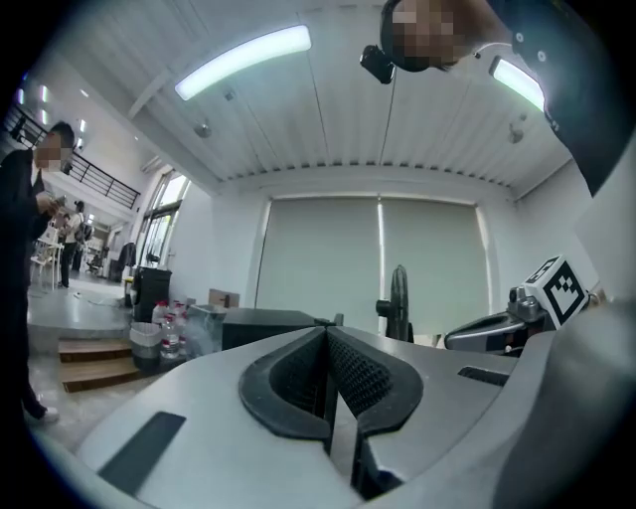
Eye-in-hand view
Q: Compute the depth of the point at x=330, y=236 in camera coordinates. Reply in plain English.
A: Looking through the camera, the point at x=330, y=236 is about 2.10 metres away.
Q: Tell me how far into the scene the point at x=313, y=145 sits, measured from the camera. Reply in plain English.
A: In camera coordinates, the point at x=313, y=145 has a depth of 1.72 metres.
Q: From this vantage point, how far off is the point at x=216, y=300? Reply in plain English.
A: The point at x=216, y=300 lies at roughly 1.86 metres from the camera.
Q: The point at x=218, y=187: more than 1 metre from the lens or not? (yes/no)
A: yes
Q: Of the point at x=281, y=144 and the point at x=188, y=292, which is a longer way from the camera? Reply in plain English.
A: Between the point at x=281, y=144 and the point at x=188, y=292, the more distant from the lens is the point at x=188, y=292.
Q: Straight-line distance, the point at x=352, y=198 to the point at x=313, y=145? Reply in plain English.
A: The real-world distance between the point at x=352, y=198 and the point at x=313, y=145 is approximately 0.94 metres.
Q: How far off is the point at x=352, y=198 from whoever took this picture? Reply in plain English.
A: The z-distance from the camera to the point at x=352, y=198 is 2.19 metres.
